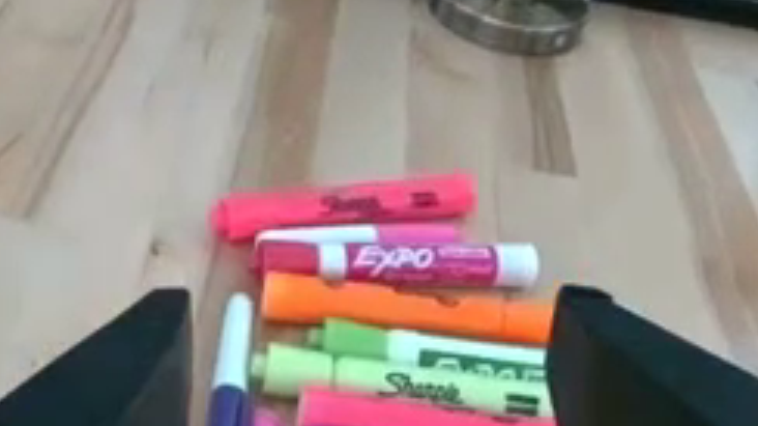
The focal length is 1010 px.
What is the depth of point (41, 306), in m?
0.381
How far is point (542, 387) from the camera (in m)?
0.362
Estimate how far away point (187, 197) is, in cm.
44.6
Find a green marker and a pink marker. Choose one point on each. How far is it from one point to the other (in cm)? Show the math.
Green marker: at (290, 368), depth ~ 35.5 cm
Pink marker: at (420, 265), depth ~ 40.7 cm
Offset in the image plane ~ 6.1 cm
Depth offset = 40.7 - 35.5 = 5.2 cm
Total distance = sqrt(offset in the image plane**2 + depth offset**2) = sqrt(6.1**2 + 5.2**2) = 8.0 cm
